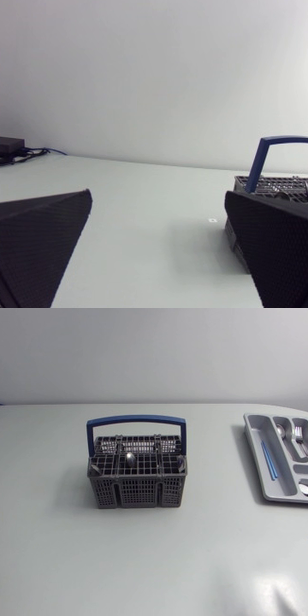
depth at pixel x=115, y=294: 23.9 centimeters
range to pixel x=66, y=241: 8.3 centimeters
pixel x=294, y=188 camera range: 33.4 centimeters
